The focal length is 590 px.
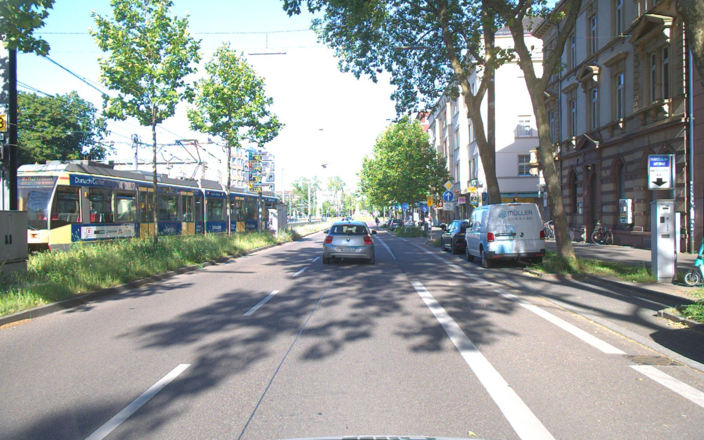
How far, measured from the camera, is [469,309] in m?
10.1

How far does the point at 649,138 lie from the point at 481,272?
41.3 feet

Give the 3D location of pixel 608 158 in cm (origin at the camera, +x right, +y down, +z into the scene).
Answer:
(1247, -273, 2940)

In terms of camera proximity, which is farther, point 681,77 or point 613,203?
point 613,203

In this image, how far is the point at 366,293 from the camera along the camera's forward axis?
473 inches

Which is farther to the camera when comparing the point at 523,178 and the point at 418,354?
the point at 523,178

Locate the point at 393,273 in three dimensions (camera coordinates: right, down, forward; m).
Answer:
(1.01, 1.52, 16.59)

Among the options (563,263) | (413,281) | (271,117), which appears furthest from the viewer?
(271,117)

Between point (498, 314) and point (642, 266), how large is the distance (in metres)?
8.80

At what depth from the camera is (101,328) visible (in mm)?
8223

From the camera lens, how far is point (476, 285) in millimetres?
13780

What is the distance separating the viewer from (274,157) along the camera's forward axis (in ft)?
114

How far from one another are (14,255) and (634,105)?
2463 centimetres

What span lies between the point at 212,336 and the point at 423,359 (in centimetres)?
278

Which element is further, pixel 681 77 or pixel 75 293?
pixel 681 77

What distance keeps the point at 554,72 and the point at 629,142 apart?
1288 cm

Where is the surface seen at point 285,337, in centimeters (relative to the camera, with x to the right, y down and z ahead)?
(-93, 148, 758)

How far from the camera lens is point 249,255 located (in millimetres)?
23556

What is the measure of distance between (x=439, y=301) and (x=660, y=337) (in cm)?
420

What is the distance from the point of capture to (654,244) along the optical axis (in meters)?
24.4

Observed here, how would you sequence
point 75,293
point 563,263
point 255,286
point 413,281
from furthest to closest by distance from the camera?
point 563,263 → point 413,281 → point 255,286 → point 75,293

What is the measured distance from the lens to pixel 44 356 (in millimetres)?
6411

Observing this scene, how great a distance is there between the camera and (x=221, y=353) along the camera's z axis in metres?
6.74
